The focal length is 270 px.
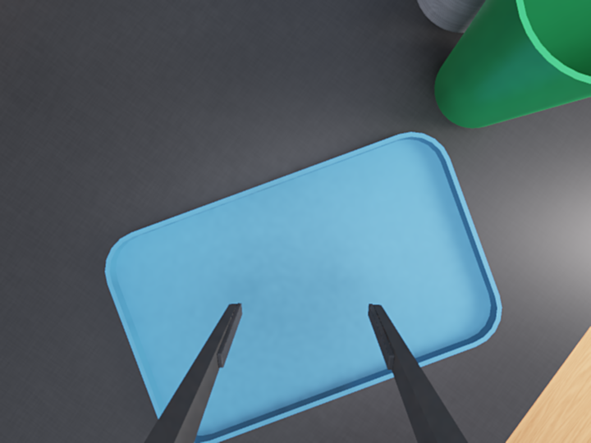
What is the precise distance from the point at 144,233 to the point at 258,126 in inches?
4.86

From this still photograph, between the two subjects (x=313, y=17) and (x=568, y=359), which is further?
(x=568, y=359)

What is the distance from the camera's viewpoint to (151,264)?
21.4cm

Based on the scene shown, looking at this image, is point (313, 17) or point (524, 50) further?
point (313, 17)

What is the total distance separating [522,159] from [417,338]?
0.552 feet

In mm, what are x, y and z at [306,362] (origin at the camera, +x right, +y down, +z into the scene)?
(9, 113, 215)

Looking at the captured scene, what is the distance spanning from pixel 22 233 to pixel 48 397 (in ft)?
0.44

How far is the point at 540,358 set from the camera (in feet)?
0.72

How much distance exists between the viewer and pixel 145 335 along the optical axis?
8.43 inches

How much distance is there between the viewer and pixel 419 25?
8.55 inches

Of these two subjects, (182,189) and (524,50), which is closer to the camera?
(524,50)

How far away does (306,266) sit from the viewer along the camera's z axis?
0.21 meters

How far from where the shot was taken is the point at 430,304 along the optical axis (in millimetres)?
216

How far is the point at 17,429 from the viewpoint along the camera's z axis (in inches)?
8.54

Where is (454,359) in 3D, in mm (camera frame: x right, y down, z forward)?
(129, 113, 219)

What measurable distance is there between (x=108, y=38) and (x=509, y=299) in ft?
1.27

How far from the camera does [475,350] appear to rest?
219 mm

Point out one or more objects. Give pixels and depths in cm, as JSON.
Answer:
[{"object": "cup", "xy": [516, 61], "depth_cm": 13.4}, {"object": "tray", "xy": [307, 283], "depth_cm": 21.5}]
